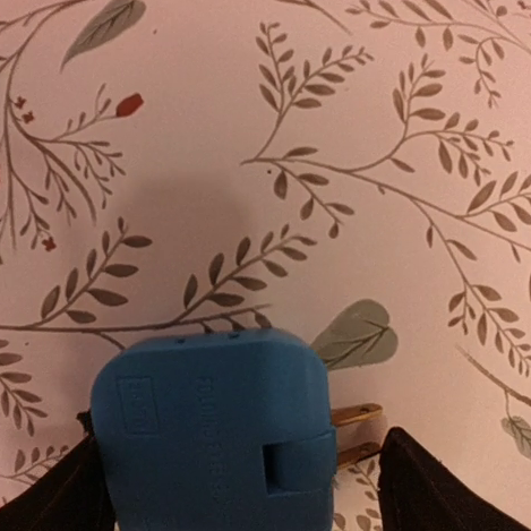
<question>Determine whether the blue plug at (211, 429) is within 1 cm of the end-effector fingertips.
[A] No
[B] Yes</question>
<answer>[A]</answer>
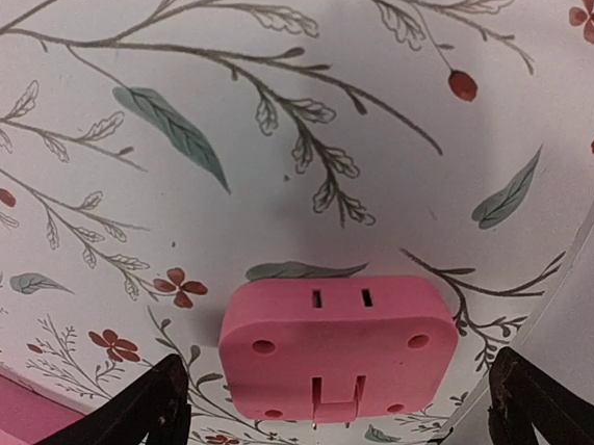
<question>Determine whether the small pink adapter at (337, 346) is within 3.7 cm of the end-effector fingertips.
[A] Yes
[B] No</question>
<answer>[A]</answer>
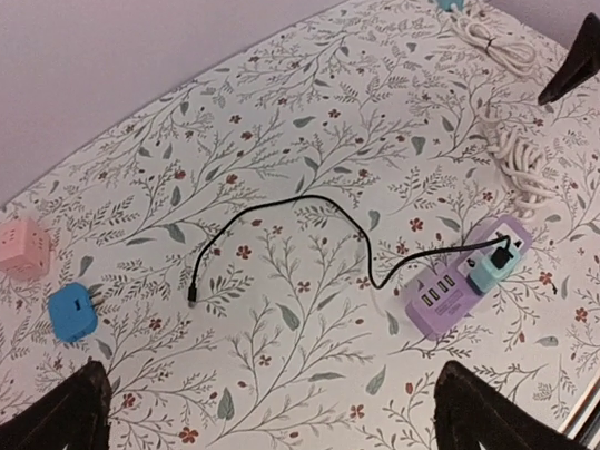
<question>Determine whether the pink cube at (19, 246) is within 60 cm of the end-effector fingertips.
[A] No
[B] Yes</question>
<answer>[B]</answer>
